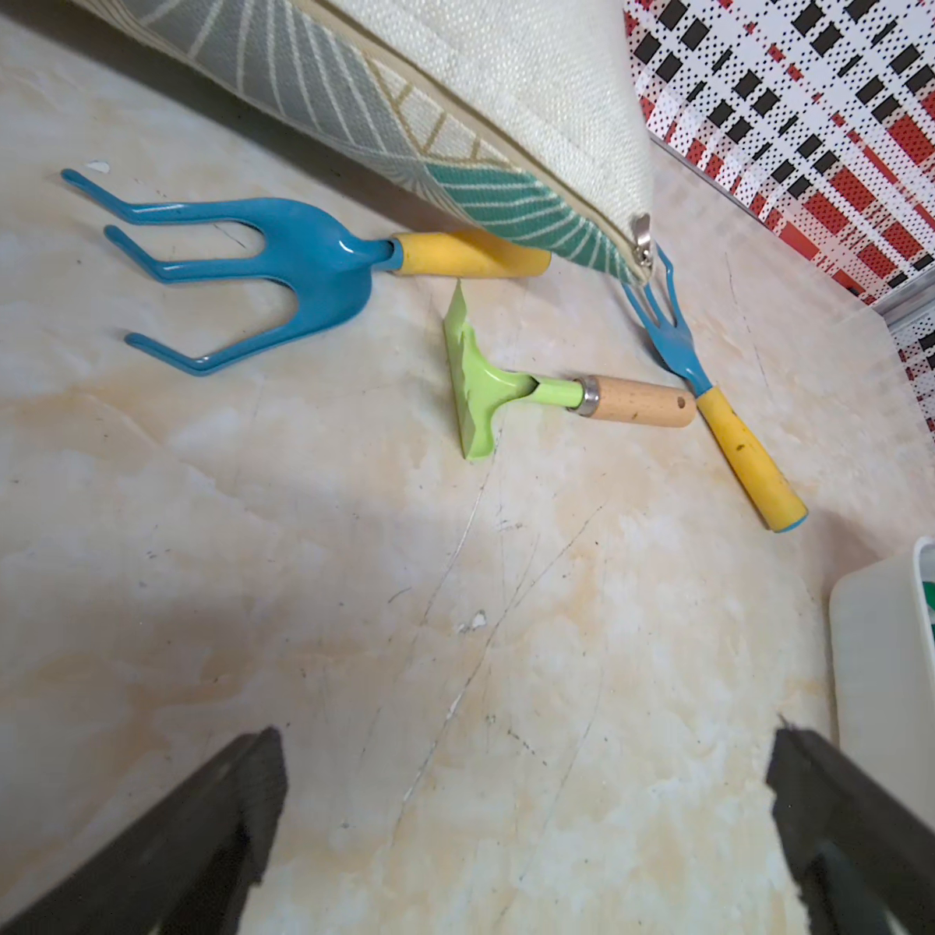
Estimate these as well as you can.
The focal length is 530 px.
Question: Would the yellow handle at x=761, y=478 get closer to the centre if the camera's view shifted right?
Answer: yes

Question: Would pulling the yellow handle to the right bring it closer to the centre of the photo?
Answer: no

